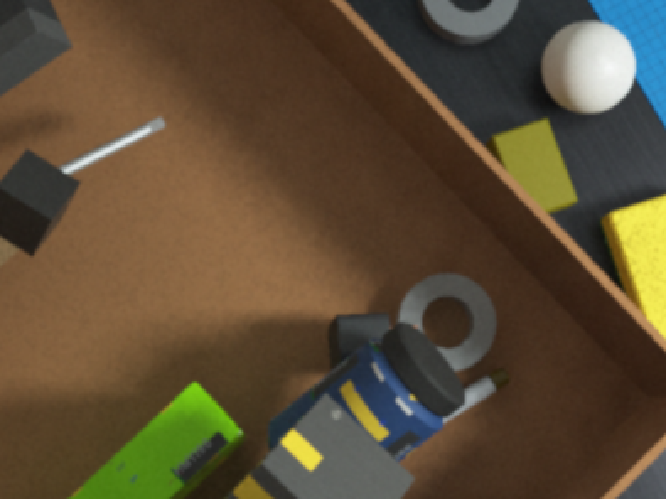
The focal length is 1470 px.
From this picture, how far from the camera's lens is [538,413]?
90.1cm

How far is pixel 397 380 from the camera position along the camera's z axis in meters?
0.785

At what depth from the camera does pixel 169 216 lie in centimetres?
90.2

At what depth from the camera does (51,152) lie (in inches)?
35.53

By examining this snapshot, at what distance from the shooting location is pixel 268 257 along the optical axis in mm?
903

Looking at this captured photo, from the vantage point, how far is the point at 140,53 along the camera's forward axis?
0.913 m

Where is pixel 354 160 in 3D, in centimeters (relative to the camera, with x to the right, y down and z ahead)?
(1.4, -5.5, 91.3)

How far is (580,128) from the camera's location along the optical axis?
36.48 inches

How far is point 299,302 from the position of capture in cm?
90.0

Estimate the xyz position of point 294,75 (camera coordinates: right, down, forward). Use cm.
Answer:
(-2.4, -10.9, 91.7)

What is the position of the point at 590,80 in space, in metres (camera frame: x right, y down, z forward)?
(0.155, -0.102, 0.876)

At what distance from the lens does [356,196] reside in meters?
0.910

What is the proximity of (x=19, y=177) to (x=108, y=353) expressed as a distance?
154mm
